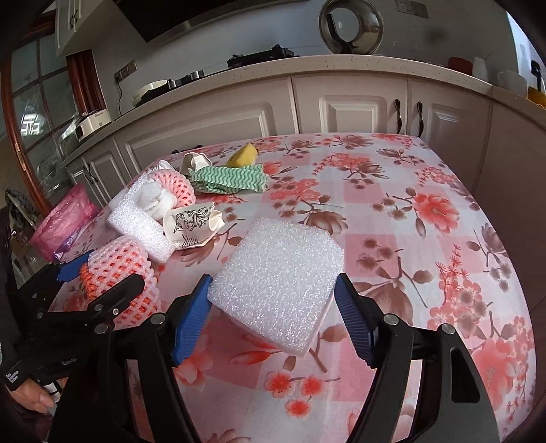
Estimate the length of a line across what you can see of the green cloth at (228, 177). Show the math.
Physical size ≈ 4.1 cm
Edges: (228, 167), (229, 194)
Size in pixels = √((229 − 228)² + (194 − 167)²) = 27 px
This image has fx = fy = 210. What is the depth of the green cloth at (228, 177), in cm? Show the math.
Depth = focal length × physical size ÷ size in pixels = 210 × 4.1 ÷ 27 = 31.9 cm
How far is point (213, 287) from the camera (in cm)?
11.4
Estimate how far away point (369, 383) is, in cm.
10.8
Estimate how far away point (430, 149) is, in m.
0.354
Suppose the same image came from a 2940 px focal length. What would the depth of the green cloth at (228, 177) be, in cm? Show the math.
Depth = focal length × physical size ÷ size in pixels = 2940 × 4.1 ÷ 27 = 446.4 cm
